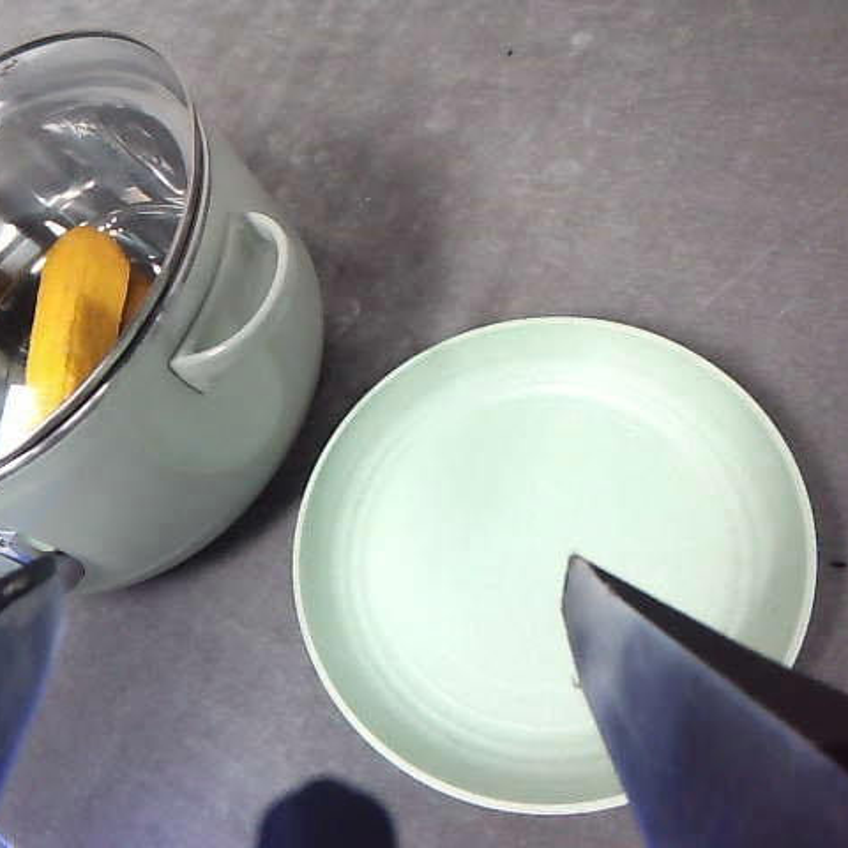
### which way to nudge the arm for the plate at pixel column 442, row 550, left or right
Right.

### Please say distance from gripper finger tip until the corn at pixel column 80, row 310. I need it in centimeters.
About 29.9 centimeters.

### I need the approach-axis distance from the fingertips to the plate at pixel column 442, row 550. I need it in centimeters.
About 19.2 centimeters.

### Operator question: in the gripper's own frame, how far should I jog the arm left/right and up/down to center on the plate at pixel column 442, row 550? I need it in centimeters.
Right by 5.7 centimeters, down by 10.8 centimeters.

